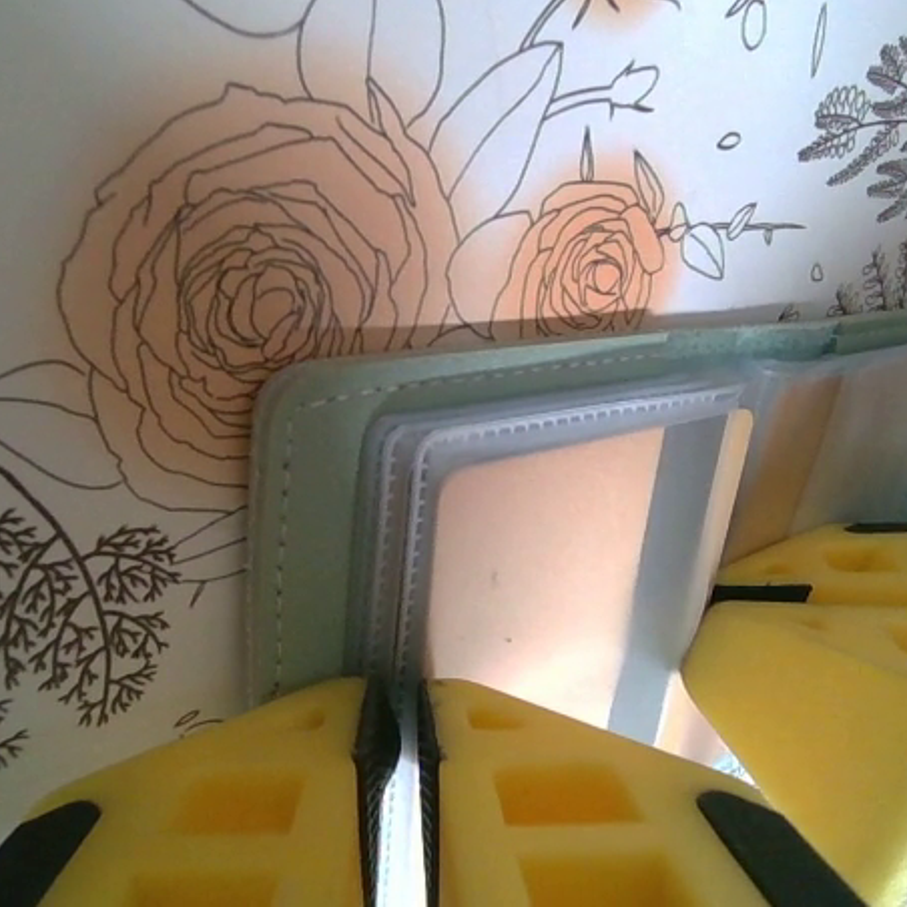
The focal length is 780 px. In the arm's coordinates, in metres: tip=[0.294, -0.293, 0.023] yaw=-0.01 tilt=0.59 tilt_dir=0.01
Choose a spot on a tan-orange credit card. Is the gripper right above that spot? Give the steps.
Tan-orange credit card: at (536, 568)
Spot straight below the gripper: (397, 712)
Offset right in the image ≈ 0.019 m
Offset up in the image ≈ 0.014 m
Image right, in the arm's axes = (cos(yaw), sin(yaw)) = (cos(-0.01), sin(-0.01)) = (1.000, -0.010)
Image up, in the arm's axes = (-sin(yaw), cos(yaw)) = (0.010, 1.000)
Move = offset right × image right + offset up × image up = 0.019 × (1.000, -0.010) + 0.014 × (0.010, 1.000) = (0.019, 0.014) m
Target = tip + move = (0.294, -0.293) + (0.019, 0.014) = (0.313, -0.279) m
Length of the move = √(0.019² + 0.014²) = 0.024 m
Lined up (within 0.02 m)? 0.024 ≥ 0.02, so no
